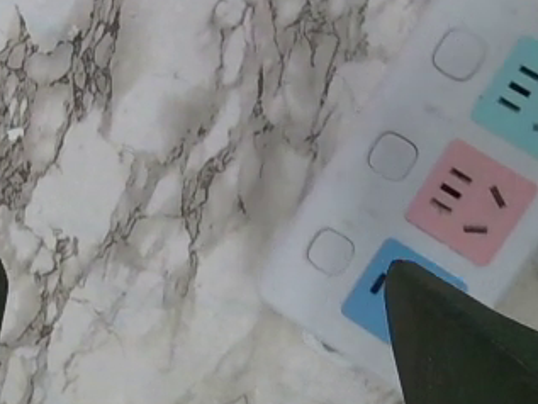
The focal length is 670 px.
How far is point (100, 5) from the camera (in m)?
0.297
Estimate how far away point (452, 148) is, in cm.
23.5
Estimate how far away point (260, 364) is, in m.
0.288
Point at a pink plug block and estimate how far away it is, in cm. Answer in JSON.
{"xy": [474, 199], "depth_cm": 23.4}
